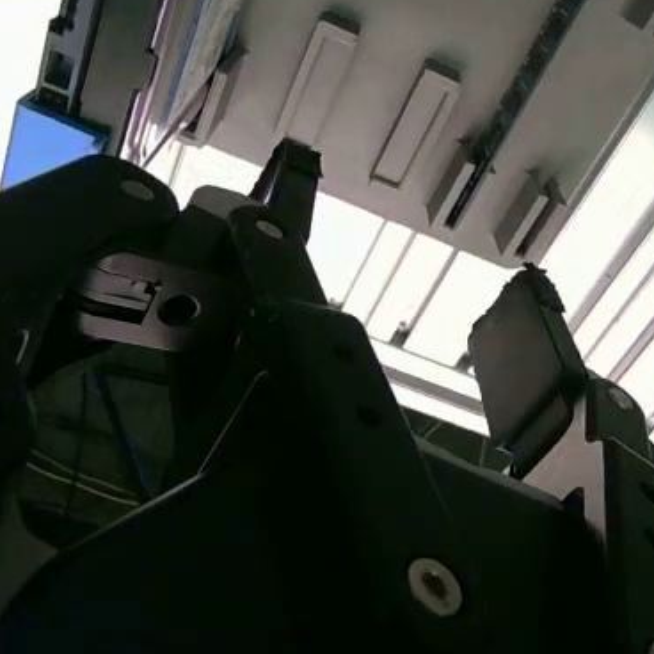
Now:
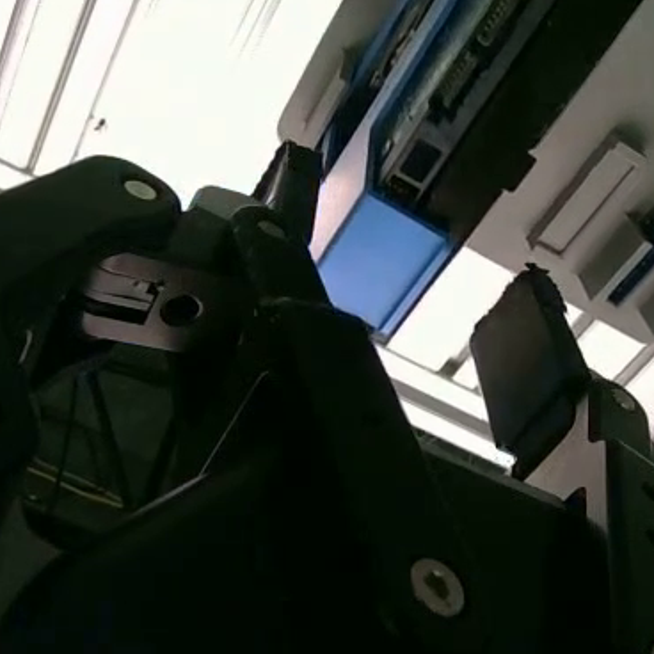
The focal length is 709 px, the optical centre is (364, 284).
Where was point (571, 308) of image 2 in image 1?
[433, 241]
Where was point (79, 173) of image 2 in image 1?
on the gripper
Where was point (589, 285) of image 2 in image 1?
[431, 213]
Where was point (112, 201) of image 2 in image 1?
on the gripper
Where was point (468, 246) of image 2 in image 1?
[316, 188]
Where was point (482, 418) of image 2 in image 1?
hidden
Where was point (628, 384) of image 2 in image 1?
hidden
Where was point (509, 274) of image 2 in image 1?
[365, 213]
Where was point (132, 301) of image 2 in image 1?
on the gripper
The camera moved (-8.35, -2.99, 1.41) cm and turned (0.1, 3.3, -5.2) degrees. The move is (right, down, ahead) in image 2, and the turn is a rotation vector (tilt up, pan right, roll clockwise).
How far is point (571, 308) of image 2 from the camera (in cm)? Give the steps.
Match in image 1: (433, 241)
Lens distortion: small
Corrected for the turn = (433, 241) rotated by (-0.1, -3.3, 5.2) degrees = (396, 247)
Disparity in x = 396 − 571 = -175 px
Pixels from centre = 396 − 364 = 32 px
Depth = (focal length × move right − pixels from centre × move ahead) / disparity = (709 × (-8.35) − 32 × 1.41) / (-175) = (-5920.15 − 45.12) / (-175) = -5965.27 / (-175) = 34.1 cm
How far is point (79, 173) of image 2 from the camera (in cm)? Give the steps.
Match in image 1: it moves with the camera, so can't triangulate
Estimated depth ≈ 9.9 cm
